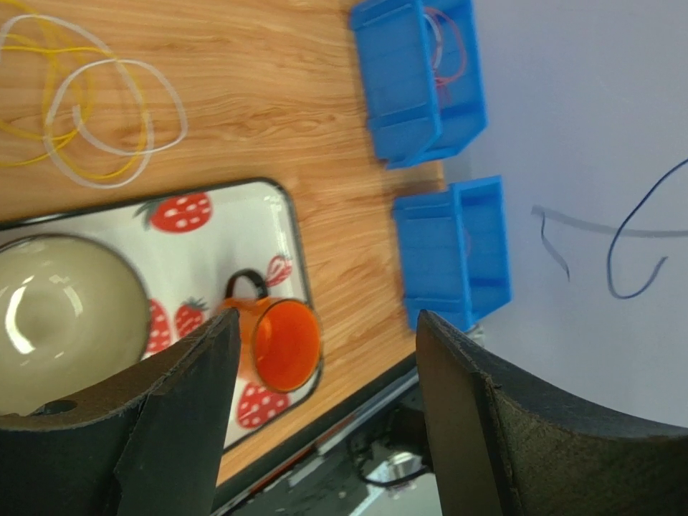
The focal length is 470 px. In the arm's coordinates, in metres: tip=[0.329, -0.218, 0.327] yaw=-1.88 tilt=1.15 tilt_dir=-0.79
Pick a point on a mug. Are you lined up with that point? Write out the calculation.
Mug: at (293, 348)
Going straight down, the gripper lands at: (50, 303)
Offset right in the image ~ 0.214 m
Offset up in the image ~ -0.047 m
Image right, in the arm's axes = (cos(yaw), sin(yaw)) = (cos(-1.88), sin(-1.88)) = (-0.304, -0.953)
Image up, in the arm's axes = (-sin(yaw), cos(yaw)) = (0.953, -0.304)
Move = offset right * image right + offset up * image up = 0.214 * (-0.304, -0.953) + (-0.047) * (0.953, -0.304) = (-0.110, -0.190) m
New position = tip + move = (0.329, -0.218) + (-0.110, -0.190) = (0.219, -0.408) m
Distance to move = sqrt((-0.110)**2 + (-0.190)**2) = 0.220 m
Lined up (within 0.02 m)? 0.220 >= 0.02, so no
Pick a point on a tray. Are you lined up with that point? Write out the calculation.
Tray: at (185, 251)
Going straight down, the gripper lands at: (50, 303)
Offset right in the image ~ 0.120 m
Offset up in the image ~ 0.050 m
Image right, in the arm's axes = (cos(yaw), sin(yaw)) = (cos(-1.88), sin(-1.88)) = (-0.304, -0.953)
Image up, in the arm's axes = (-sin(yaw), cos(yaw)) = (0.953, -0.304)
Move = offset right * image right + offset up * image up = 0.120 * (-0.304, -0.953) + 0.050 * (0.953, -0.304) = (0.011, -0.130) m
New position = tip + move = (0.329, -0.218) + (0.011, -0.130) = (0.340, -0.348) m
Distance to move = sqrt(0.011**2 + (-0.130)**2) = 0.130 m
Lined up (within 0.02 m)? 0.130 >= 0.02, so no
